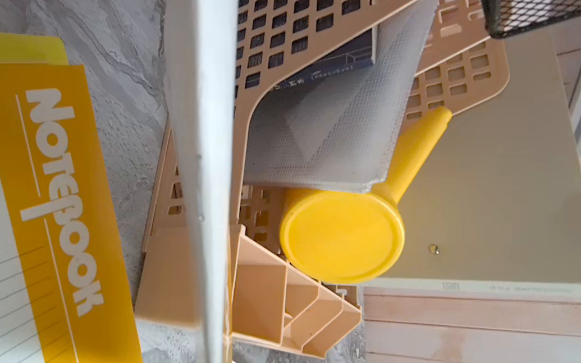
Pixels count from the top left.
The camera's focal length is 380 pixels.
Distance of point (x=140, y=169) from the lens?
Approximately 304mm
Depth to point (x=489, y=134), please.
Approximately 399mm
Where along the depth axis is point (x=122, y=48), counting from the camera?
Approximately 295mm
Report the depth value at point (x=364, y=320).
Approximately 929mm
Between point (x=42, y=307) and point (x=81, y=120), which is at greater depth?
Point (x=81, y=120)
If I drew a straight line from point (x=489, y=134) to point (x=122, y=48), how long would it be?
Approximately 344mm
Distance from camera to point (x=74, y=296): does it exceed 100mm? Reply YES or NO.
YES
